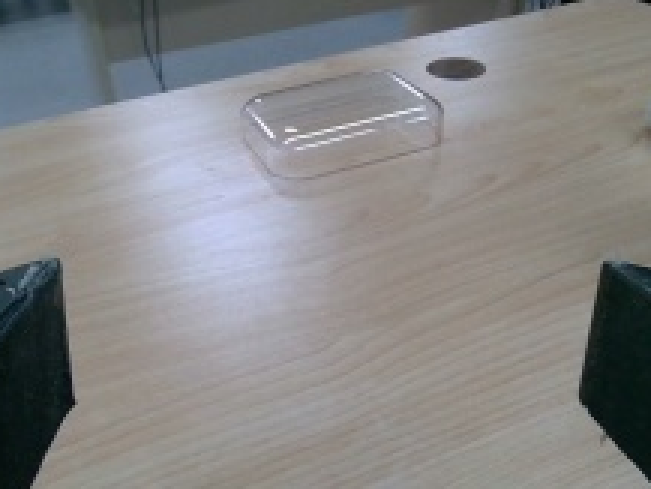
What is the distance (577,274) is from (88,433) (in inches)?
10.03

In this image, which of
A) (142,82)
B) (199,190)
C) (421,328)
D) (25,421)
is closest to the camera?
(25,421)

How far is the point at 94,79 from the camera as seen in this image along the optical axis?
1682mm

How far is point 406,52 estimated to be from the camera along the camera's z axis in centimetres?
61.5

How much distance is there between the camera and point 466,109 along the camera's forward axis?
0.514 metres

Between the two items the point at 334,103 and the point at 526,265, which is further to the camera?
the point at 334,103

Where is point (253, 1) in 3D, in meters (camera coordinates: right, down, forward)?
(-0.185, -0.607, 1.659)

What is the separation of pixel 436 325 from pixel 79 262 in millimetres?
209

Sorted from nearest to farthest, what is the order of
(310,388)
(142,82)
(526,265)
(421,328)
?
(310,388) → (421,328) → (526,265) → (142,82)

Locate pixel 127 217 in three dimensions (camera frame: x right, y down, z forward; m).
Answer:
(-0.128, -0.017, 0.413)

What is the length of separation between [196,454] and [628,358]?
0.677 ft

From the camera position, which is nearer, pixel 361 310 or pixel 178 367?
pixel 178 367

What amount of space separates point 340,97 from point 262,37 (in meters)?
1.300

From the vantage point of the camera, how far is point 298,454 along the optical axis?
0.262 m

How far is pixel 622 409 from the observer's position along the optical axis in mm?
96

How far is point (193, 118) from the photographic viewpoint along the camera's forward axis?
529 millimetres

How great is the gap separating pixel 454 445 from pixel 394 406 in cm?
3.0

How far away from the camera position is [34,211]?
0.424 m

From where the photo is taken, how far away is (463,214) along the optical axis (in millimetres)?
401

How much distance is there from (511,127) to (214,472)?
1.114 ft

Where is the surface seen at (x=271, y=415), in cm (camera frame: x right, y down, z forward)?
(-2.4, 7.5, 28.0)

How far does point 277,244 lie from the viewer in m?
0.382

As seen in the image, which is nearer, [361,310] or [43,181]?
[361,310]
